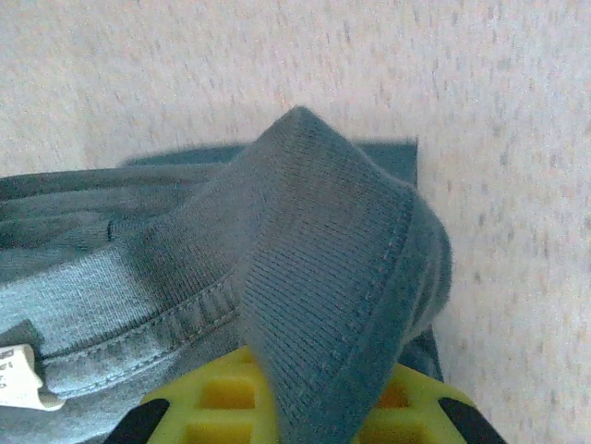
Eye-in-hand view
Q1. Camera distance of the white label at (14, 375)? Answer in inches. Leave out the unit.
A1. 4.9

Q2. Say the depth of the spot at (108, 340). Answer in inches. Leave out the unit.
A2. 4.8

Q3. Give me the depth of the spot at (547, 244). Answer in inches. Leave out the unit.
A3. 7.2

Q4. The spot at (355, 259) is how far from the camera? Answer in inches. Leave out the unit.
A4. 2.7

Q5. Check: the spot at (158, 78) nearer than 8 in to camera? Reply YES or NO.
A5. NO

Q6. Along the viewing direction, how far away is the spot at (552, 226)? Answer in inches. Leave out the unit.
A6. 7.2

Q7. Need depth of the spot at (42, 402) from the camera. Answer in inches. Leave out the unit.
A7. 5.0

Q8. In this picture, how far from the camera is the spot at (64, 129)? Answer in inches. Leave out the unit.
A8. 13.0

